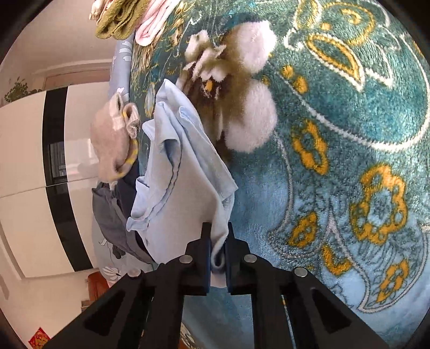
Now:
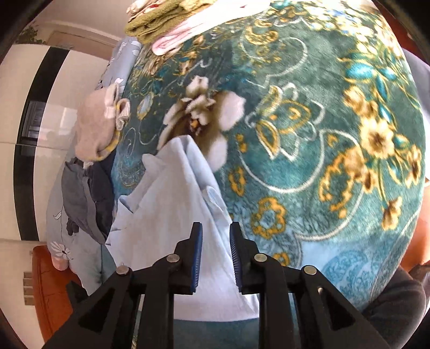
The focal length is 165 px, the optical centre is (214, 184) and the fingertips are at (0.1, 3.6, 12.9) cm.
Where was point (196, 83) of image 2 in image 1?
[194, 43]
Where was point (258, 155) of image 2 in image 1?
[333, 89]
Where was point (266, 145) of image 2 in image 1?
[340, 69]
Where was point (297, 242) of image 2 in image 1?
[423, 239]
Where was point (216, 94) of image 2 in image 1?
[224, 37]
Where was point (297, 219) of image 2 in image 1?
[422, 197]
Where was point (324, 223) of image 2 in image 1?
out of view
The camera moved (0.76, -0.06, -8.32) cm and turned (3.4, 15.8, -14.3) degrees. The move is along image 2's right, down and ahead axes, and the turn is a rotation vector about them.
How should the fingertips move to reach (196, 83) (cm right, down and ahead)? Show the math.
Same point in image 1: (194, 43)
Lens distortion: too large to triangulate
Depth by eye ≈ 21.9 cm
Right of the camera ≈ -2.8 cm
Down from the camera ≈ -15.5 cm
Offset = (right, down, depth) − fingertips = (-2.8, -15.5, 21.9) − (0.1, 3.6, 12.9) = (-2.9, -19.1, 9.0) cm
Between the fingers? no
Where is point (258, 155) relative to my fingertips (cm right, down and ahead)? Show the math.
Same point in image 1: (333, 89)
Lens distortion: too large to triangulate
Depth by eye ≈ 15.6 cm
Right of the camera ≈ 4.3 cm
Down from the camera ≈ -2.9 cm
Offset = (right, down, depth) − fingertips = (4.3, -2.9, 15.6) − (0.1, 3.6, 12.9) = (4.2, -6.5, 2.7) cm
Between the fingers? no
